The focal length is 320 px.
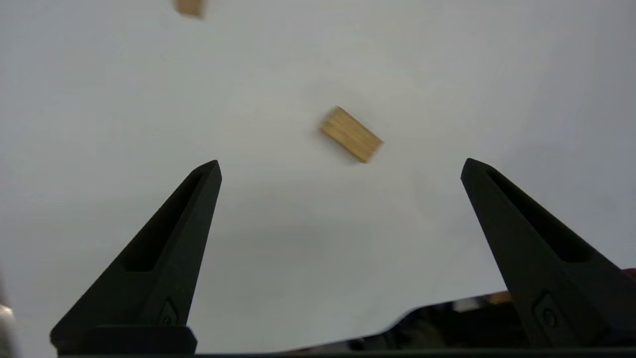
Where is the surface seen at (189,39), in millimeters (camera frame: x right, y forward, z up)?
(-137, 326, 148)

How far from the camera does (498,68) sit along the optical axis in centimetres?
37.2

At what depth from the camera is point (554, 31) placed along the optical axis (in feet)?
1.235

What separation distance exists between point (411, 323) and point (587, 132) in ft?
1.065

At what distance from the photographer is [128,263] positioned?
78 mm

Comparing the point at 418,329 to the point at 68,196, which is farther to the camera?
the point at 418,329

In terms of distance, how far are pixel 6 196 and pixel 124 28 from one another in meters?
0.206

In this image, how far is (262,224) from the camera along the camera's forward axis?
356 mm

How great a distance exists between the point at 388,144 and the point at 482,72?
14.0cm

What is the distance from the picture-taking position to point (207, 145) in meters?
0.339

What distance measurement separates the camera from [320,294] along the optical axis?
1.227 ft

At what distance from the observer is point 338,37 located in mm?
345

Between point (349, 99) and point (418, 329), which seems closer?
point (349, 99)

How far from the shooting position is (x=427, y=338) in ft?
1.311

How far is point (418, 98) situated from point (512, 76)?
0.120m

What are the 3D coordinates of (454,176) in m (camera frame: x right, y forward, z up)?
(0.157, 0.380, 0.008)

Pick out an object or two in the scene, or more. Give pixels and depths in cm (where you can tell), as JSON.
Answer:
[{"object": "wedge", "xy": [189, 7]}, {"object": "arched block", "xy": [351, 134], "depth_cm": 32.8}]
